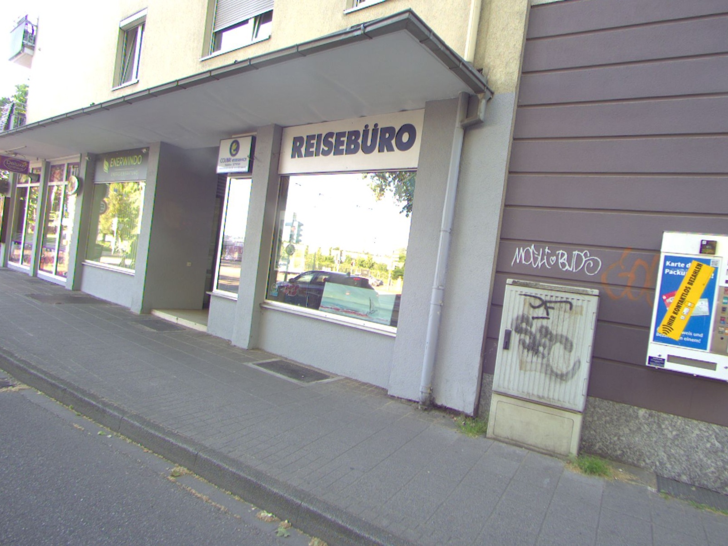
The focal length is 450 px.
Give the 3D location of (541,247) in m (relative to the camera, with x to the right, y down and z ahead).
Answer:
(1.66, -0.23, 4.08)

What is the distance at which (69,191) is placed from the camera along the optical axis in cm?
1124

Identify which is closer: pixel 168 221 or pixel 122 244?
pixel 168 221

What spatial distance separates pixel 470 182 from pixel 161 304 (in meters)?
6.92

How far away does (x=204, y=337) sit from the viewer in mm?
7227

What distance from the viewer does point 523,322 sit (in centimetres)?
381

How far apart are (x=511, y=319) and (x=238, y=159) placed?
16.5ft

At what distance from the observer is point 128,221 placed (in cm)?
1111

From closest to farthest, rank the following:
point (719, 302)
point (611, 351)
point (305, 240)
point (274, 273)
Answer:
point (719, 302) → point (611, 351) → point (305, 240) → point (274, 273)

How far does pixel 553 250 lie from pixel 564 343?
0.87 meters

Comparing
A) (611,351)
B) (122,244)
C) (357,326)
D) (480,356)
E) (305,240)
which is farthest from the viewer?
(122,244)

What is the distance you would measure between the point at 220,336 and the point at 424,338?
3.94 metres

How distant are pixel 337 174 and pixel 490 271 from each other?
2.62 metres

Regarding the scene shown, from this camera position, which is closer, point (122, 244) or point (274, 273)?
point (274, 273)

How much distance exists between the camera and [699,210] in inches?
136

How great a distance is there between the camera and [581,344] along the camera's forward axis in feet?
11.6

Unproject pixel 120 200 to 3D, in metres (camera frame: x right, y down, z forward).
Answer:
(-5.93, -1.70, 11.49)

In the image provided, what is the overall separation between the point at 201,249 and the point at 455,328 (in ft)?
22.1

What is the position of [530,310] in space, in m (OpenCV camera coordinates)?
(1.44, 0.32, 3.78)

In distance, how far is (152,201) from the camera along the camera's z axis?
8.80 m

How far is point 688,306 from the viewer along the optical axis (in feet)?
10.6

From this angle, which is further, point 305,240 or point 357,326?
point 305,240

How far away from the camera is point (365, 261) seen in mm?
10096
